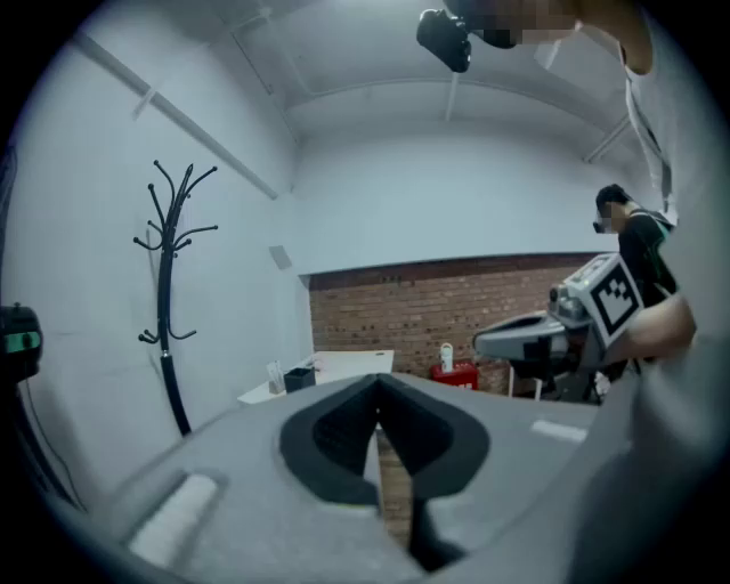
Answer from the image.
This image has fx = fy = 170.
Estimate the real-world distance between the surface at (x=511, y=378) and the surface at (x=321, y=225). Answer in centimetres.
The surface at (x=321, y=225) lies at a distance from the surface at (x=511, y=378) of about 217 centimeters.
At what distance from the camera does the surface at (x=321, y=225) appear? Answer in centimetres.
Relative to the camera, the surface at (x=321, y=225) sits at a depth of 143 centimeters.
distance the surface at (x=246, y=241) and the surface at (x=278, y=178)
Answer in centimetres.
The estimated distance from the surface at (x=278, y=178) to the surface at (x=246, y=241) is 72 centimeters.
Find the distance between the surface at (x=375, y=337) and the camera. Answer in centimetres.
In this image, the depth of the surface at (x=375, y=337) is roughly 146 centimeters.
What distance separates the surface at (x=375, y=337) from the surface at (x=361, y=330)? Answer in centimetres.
In the real scene, the surface at (x=375, y=337) and the surface at (x=361, y=330) are separated by 14 centimeters, point to point.
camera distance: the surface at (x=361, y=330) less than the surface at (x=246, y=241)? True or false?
False.
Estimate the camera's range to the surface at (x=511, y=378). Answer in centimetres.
In this image, the depth of the surface at (x=511, y=378) is roughly 116 centimeters.
